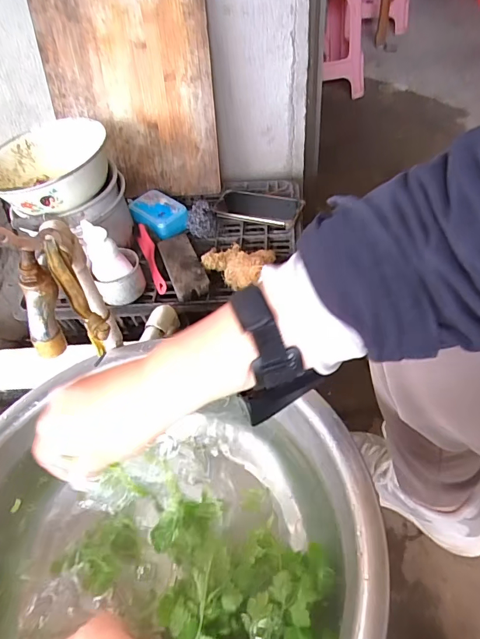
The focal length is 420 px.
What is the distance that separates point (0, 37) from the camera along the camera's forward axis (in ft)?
2.431

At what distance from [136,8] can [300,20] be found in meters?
0.293

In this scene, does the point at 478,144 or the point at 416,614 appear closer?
the point at 478,144

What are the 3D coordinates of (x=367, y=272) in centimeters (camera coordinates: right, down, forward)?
(7.7, -2.9, 25.3)

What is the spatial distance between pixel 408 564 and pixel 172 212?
68.6 cm

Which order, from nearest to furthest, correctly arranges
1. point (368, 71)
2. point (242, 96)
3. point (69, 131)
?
1. point (69, 131)
2. point (242, 96)
3. point (368, 71)

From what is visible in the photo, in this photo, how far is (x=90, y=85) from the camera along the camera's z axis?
74.9 cm

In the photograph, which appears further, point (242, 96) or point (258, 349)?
point (242, 96)

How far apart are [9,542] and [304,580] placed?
0.266 meters

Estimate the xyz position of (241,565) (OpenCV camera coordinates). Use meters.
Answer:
(0.001, 0.212, 0.372)

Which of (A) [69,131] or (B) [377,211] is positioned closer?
(B) [377,211]

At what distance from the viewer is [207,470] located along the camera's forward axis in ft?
1.394

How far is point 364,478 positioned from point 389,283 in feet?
0.572

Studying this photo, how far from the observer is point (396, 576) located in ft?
2.057

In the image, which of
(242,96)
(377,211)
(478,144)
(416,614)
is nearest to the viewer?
(478,144)

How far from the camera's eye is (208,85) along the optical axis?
76.4 centimetres

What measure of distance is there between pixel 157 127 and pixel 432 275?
0.701m

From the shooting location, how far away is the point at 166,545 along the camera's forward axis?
381 millimetres

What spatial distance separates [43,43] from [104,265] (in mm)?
422

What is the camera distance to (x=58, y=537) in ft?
1.312

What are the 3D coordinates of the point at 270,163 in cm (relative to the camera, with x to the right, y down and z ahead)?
(7.2, -36.0, 95.6)

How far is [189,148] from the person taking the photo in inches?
32.00

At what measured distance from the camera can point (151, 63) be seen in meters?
0.734
